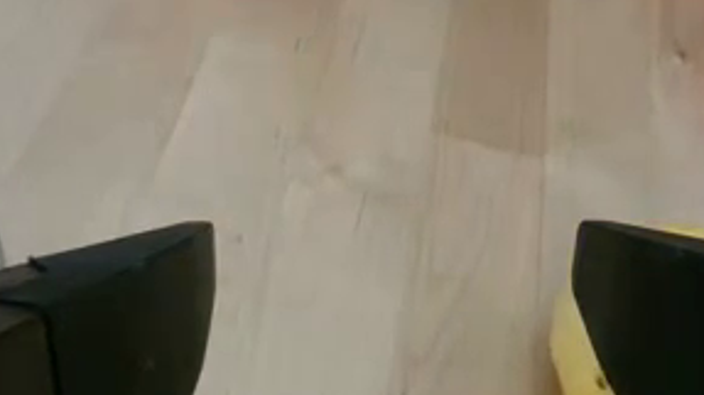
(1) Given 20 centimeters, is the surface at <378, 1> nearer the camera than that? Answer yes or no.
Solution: no
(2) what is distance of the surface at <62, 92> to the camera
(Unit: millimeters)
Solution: Roughly 317 millimeters from the viewpoint.
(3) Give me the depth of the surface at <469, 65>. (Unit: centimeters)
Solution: Roughly 37.4 centimeters from the viewpoint.
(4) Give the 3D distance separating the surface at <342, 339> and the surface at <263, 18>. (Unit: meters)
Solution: Around 0.164 meters.
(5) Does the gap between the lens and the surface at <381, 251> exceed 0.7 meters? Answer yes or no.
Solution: no
